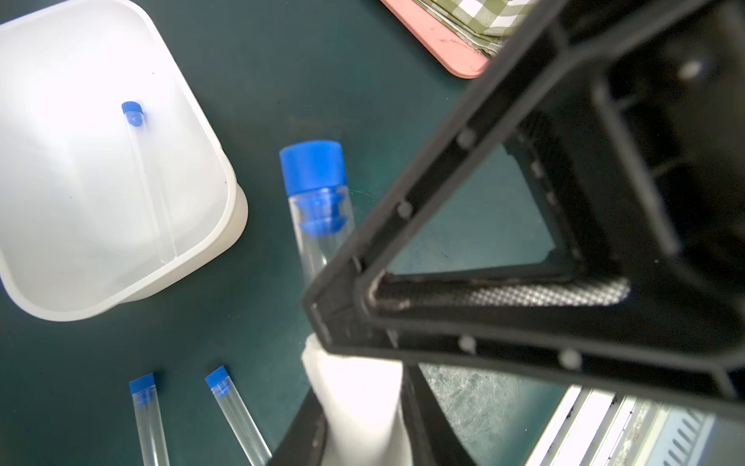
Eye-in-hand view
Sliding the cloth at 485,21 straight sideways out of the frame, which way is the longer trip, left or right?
left
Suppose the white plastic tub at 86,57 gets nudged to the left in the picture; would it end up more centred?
no
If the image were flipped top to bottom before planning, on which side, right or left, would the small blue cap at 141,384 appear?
left
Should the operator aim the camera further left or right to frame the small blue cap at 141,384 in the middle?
left
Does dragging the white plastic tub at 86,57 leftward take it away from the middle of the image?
yes
